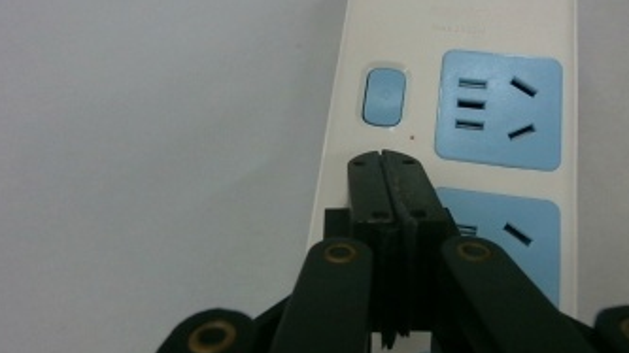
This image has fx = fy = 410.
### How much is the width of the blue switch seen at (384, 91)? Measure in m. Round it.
0.01 m.

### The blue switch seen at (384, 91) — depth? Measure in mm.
121 mm.

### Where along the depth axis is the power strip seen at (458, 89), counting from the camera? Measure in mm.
119 mm.

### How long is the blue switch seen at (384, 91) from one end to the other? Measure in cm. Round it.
2 cm.

